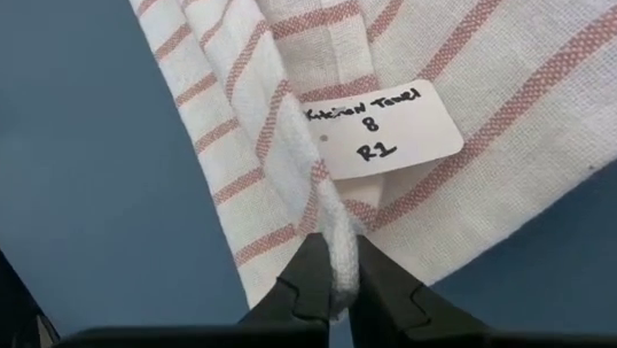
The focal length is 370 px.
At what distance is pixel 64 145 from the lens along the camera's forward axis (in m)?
0.283

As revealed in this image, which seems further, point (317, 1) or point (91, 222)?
point (91, 222)

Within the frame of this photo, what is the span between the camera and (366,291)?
0.252 ft

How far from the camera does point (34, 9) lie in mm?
307

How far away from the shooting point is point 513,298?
13.0cm

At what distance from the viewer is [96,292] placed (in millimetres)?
261

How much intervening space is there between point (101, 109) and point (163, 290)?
0.434ft

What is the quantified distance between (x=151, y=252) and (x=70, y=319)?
11.8cm

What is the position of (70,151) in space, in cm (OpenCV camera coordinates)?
(-18.0, -1.7, 27.9)

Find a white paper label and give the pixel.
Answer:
(381, 131)

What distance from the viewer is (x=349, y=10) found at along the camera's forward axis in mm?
160

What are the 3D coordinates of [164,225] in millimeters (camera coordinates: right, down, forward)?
(-87, 31, 223)

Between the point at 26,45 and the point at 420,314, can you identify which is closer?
the point at 420,314

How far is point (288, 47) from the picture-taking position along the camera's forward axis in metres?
0.167

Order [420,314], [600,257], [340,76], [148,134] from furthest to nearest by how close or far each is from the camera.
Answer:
[148,134] → [340,76] → [600,257] → [420,314]

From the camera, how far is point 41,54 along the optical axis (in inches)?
11.86

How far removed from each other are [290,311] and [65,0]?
32.6 cm

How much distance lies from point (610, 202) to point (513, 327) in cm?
5.3
